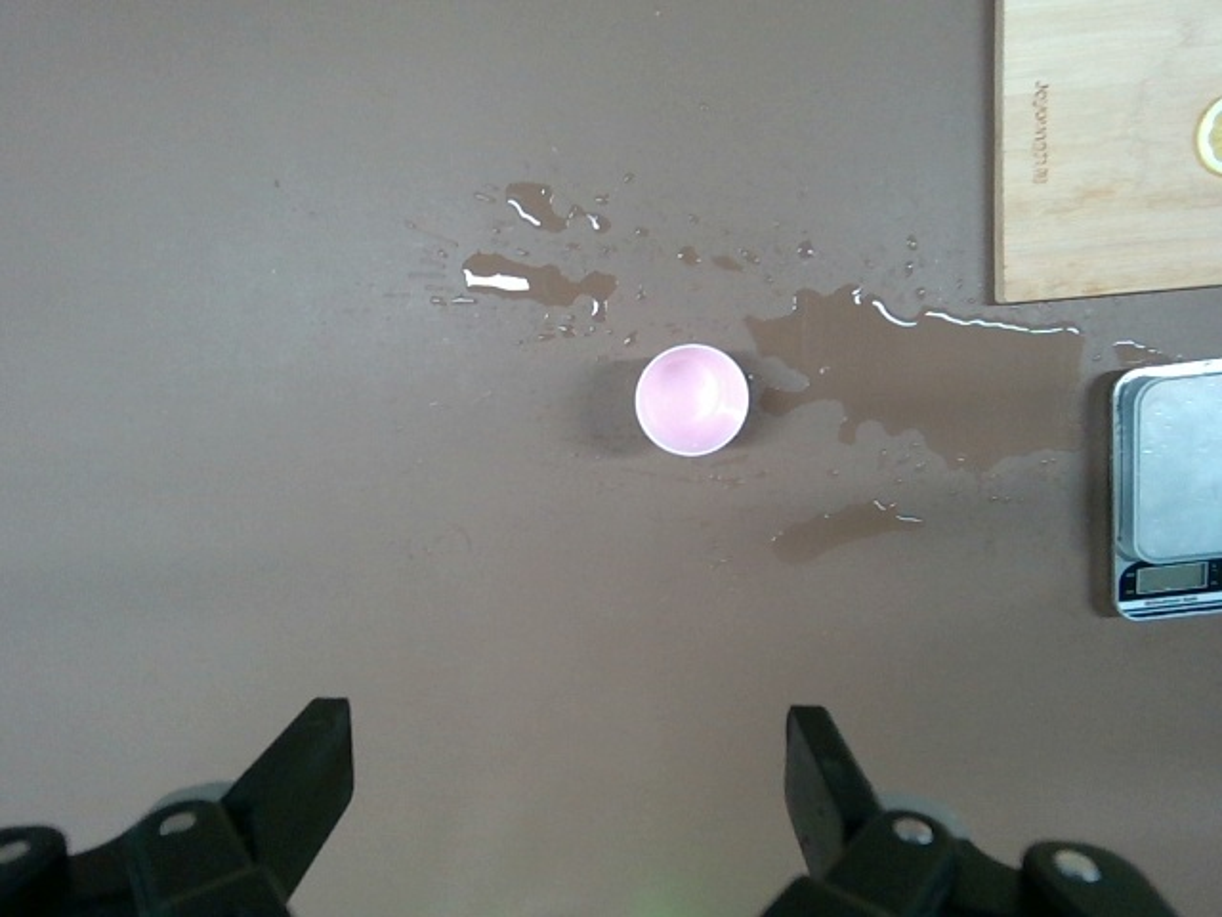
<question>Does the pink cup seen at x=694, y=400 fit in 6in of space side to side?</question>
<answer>yes</answer>
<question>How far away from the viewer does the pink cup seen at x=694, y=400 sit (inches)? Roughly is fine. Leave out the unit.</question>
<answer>21</answer>
